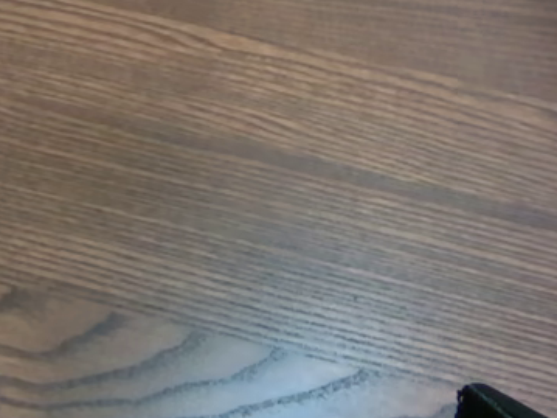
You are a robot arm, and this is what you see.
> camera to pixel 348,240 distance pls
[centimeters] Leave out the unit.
21.7
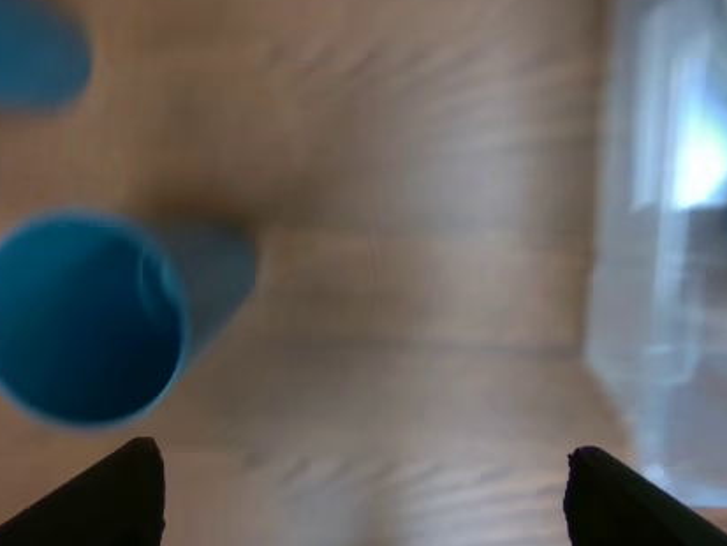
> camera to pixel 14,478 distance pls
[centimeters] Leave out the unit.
42.6
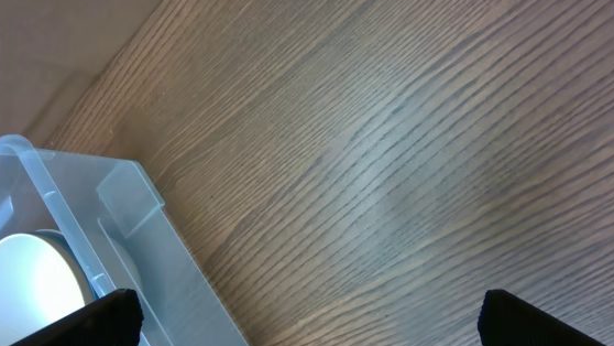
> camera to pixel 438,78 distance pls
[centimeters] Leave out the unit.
30.6
